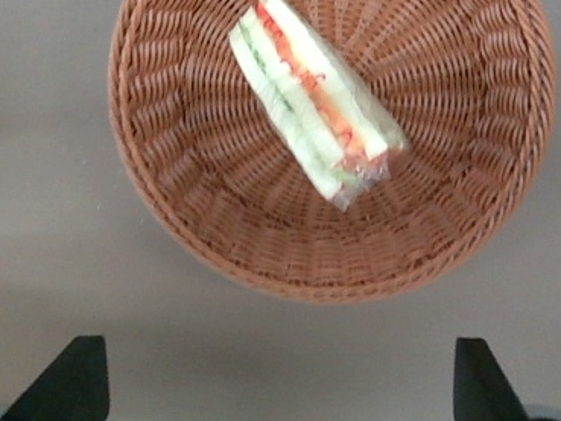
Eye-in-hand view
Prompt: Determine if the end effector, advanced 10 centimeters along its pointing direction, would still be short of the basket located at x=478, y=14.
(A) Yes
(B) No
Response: A

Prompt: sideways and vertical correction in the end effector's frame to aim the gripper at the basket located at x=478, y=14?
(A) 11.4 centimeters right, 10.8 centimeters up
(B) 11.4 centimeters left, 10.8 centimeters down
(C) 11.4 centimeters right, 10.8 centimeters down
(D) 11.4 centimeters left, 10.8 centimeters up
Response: A

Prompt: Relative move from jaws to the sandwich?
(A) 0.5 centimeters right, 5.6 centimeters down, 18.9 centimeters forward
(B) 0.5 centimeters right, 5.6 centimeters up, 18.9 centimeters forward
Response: B

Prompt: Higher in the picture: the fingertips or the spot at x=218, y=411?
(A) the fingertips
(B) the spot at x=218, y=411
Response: A

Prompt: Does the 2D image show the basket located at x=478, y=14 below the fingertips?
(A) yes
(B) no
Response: B

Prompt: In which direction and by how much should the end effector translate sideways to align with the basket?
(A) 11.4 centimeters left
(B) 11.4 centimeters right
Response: B

